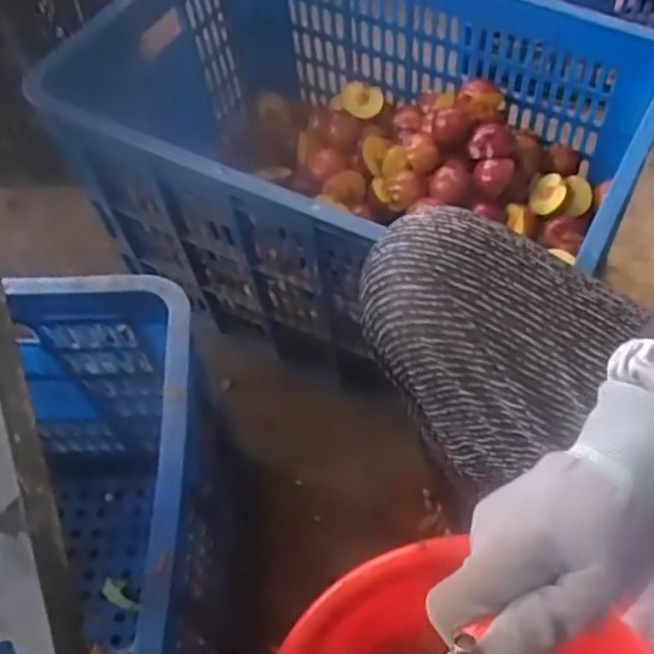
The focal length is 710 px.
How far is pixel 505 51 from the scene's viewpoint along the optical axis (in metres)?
0.80

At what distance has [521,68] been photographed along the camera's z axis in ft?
2.65

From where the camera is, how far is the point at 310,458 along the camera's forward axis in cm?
79.9

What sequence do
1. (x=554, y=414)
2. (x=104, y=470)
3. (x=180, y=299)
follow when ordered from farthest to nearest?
1. (x=104, y=470)
2. (x=180, y=299)
3. (x=554, y=414)

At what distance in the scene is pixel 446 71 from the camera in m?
0.86

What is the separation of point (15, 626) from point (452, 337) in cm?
26.3

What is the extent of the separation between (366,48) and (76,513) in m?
0.63

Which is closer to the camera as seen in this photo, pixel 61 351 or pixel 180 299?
pixel 180 299

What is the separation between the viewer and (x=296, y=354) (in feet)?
2.83

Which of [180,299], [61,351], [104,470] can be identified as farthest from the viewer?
[104,470]

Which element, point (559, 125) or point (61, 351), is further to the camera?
point (559, 125)

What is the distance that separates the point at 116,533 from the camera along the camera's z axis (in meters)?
0.77

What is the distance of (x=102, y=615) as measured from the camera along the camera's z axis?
2.352ft

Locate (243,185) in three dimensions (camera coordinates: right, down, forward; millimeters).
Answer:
(-66, -116, 625)

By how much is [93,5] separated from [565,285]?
2.386ft

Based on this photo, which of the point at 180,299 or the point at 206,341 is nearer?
the point at 180,299

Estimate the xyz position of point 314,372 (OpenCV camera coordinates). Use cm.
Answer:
(-1.2, 5.8, 87.2)

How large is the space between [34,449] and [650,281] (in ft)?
2.60

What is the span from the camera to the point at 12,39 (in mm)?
928

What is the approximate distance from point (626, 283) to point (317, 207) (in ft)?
1.71

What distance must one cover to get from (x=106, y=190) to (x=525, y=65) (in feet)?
1.53

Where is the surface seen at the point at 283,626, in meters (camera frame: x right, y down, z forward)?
(-0.043, 0.300, 0.696)

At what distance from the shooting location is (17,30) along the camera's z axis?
0.92 metres
